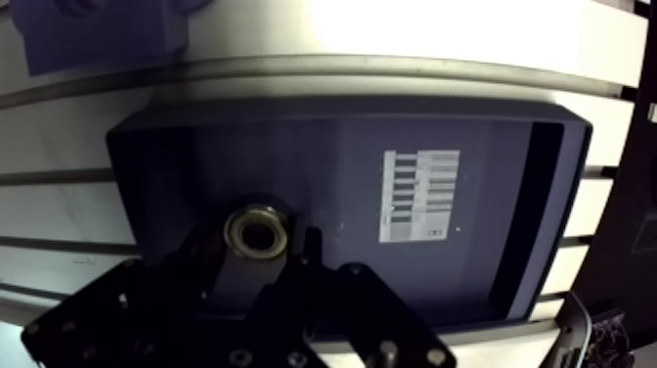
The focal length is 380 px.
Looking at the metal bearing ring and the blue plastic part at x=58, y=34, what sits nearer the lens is the blue plastic part.
